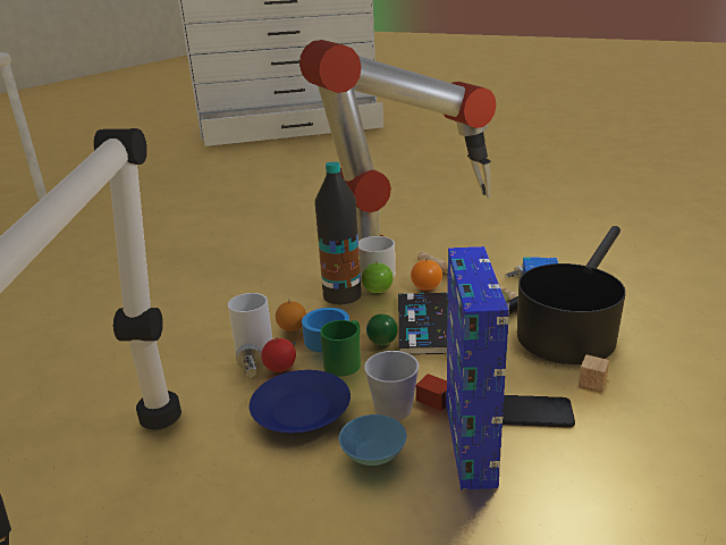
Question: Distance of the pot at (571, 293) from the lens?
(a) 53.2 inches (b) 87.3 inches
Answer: (a) 53.2 inches

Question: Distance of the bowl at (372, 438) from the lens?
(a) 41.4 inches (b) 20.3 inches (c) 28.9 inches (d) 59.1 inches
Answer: (a) 41.4 inches

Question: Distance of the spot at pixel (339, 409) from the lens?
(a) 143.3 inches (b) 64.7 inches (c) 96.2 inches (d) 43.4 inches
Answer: (d) 43.4 inches

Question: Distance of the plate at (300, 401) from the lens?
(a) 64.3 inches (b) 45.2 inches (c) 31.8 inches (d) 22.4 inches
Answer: (b) 45.2 inches

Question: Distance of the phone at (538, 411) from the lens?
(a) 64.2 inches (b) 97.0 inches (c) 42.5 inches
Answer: (c) 42.5 inches

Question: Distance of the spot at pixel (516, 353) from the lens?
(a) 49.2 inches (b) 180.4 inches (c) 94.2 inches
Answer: (a) 49.2 inches

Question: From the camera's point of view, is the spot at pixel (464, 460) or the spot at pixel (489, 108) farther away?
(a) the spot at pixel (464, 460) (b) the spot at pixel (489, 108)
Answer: (b) the spot at pixel (489, 108)

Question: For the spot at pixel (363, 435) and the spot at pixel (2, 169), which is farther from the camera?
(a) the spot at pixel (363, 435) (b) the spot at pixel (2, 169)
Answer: (b) the spot at pixel (2, 169)

